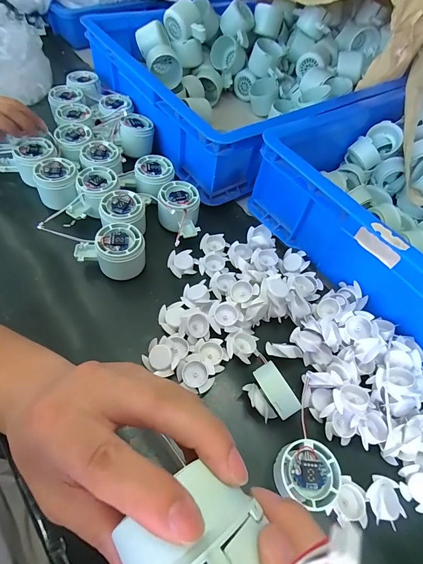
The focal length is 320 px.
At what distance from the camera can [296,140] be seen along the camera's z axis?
43.2 centimetres

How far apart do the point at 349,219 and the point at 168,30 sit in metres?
0.514

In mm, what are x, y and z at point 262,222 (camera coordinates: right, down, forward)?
(76, -88, 480)

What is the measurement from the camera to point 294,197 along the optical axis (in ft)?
1.364

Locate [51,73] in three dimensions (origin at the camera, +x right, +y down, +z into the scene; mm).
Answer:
(-335, -437, 680)

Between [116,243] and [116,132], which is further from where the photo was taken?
[116,132]

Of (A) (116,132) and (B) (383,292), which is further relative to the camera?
(A) (116,132)

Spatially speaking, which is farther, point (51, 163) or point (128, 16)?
point (128, 16)

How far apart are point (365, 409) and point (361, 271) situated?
0.163m

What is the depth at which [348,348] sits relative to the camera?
37.2 cm

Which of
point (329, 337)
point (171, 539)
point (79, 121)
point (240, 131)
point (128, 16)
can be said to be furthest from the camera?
point (128, 16)

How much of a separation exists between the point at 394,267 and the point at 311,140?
0.747ft

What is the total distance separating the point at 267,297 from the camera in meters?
0.385

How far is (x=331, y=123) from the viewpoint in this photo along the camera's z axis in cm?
45.7

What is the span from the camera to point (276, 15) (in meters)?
0.629

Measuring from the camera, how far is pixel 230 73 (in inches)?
25.59

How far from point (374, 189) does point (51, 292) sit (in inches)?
20.27

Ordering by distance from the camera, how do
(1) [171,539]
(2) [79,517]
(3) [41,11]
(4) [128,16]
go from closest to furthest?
(1) [171,539] < (2) [79,517] < (4) [128,16] < (3) [41,11]

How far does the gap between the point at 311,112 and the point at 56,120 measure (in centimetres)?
39.7

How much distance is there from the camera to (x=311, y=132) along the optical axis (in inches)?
17.50

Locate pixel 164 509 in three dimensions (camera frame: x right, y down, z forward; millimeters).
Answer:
(-15, 72, 102)

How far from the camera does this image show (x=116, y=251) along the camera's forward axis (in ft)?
1.273

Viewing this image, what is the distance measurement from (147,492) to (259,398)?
24.0cm
